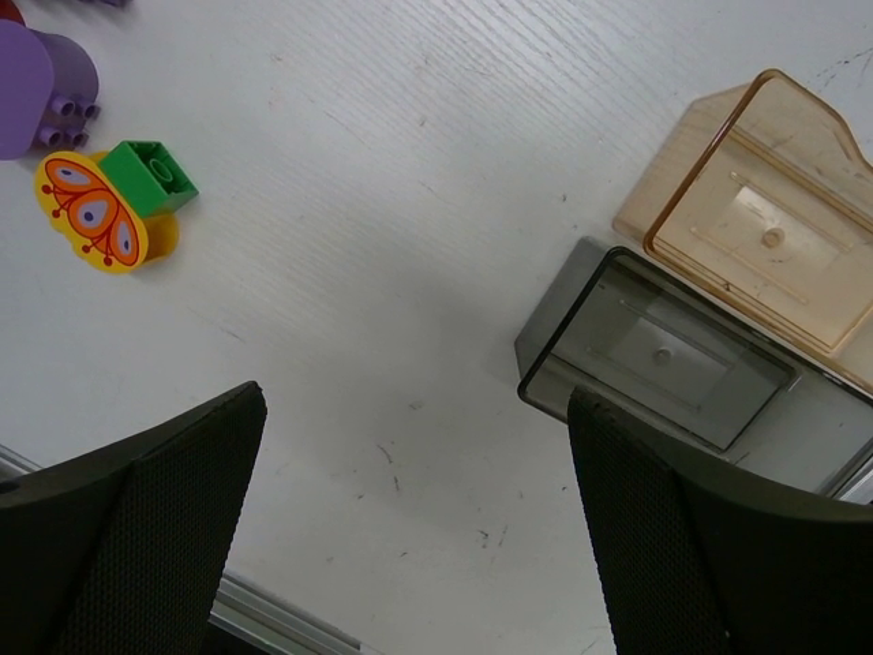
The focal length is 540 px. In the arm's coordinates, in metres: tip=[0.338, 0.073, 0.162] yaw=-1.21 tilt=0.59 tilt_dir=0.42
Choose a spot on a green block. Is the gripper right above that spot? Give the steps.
Green block: at (153, 175)
Where the gripper would land: (438, 285)
Error right in the image ≈ -0.139 m
Error up in the image ≈ 0.058 m
Image right, in the arm's axes = (cos(yaw), sin(yaw)) = (cos(-1.21), sin(-1.21)) = (0.353, -0.936)
Image up, in the arm's axes = (-sin(yaw), cos(yaw)) = (0.936, 0.353)
Move = error right × image right + error up × image up = -0.139 × (0.353, -0.936) + 0.058 × (0.936, 0.353) = (0.005, 0.151) m
New position = tip + move = (0.338, 0.073) + (0.005, 0.151) = (0.343, 0.224) m
Distance to move = √(0.005² + 0.151²) = 0.151 m
Lined up (within 0.02 m)? 0.151 ≥ 0.02, so no
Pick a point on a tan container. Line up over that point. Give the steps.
Tan container: at (764, 205)
Where the gripper would land: (438, 285)
Error right in the image ≈ 0.169 m
Error up in the image ≈ 0.044 m
Image right, in the arm's axes = (cos(yaw), sin(yaw)) = (cos(-1.21), sin(-1.21)) = (0.353, -0.936)
Image up, in the arm's axes = (-sin(yaw), cos(yaw)) = (0.936, 0.353)
Move = error right × image right + error up × image up = 0.169 × (0.353, -0.936) + 0.044 × (0.936, 0.353) = (0.101, -0.143) m
New position = tip + move = (0.338, 0.073) + (0.101, -0.143) = (0.439, -0.070) m
Distance to move = √(0.101² + (-0.143)²) = 0.175 m
Lined up before moving (within 0.02 m)? 0.175 ≥ 0.02, so no
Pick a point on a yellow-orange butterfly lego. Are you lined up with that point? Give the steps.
Yellow-orange butterfly lego: at (96, 219)
Where the gripper would land: (438, 285)
Error right in the image ≈ -0.167 m
Error up in the image ≈ 0.037 m
Image right, in the arm's axes = (cos(yaw), sin(yaw)) = (cos(-1.21), sin(-1.21)) = (0.353, -0.936)
Image up, in the arm's axes = (-sin(yaw), cos(yaw)) = (0.936, 0.353)
Move = error right × image right + error up × image up = -0.167 × (0.353, -0.936) + 0.037 × (0.936, 0.353) = (-0.024, 0.169) m
New position = tip + move = (0.338, 0.073) + (-0.024, 0.169) = (0.314, 0.242) m
Distance to move = √((-0.024)² + 0.169²) = 0.171 m
Lined up (within 0.02 m)? 0.171 ≥ 0.02, so no
